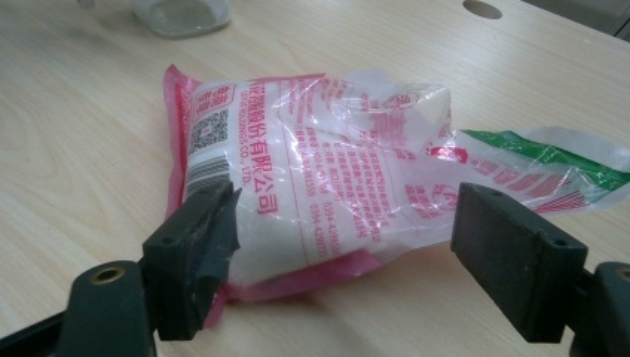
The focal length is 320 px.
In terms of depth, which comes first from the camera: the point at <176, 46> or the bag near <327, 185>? the bag near <327, 185>
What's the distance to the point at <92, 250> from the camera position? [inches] 6.0 in
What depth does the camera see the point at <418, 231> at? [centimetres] 12.7 cm
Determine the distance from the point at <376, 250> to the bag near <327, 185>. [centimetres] 3.2 cm
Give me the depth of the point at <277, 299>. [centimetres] 15.0 cm
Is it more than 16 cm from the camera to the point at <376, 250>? no
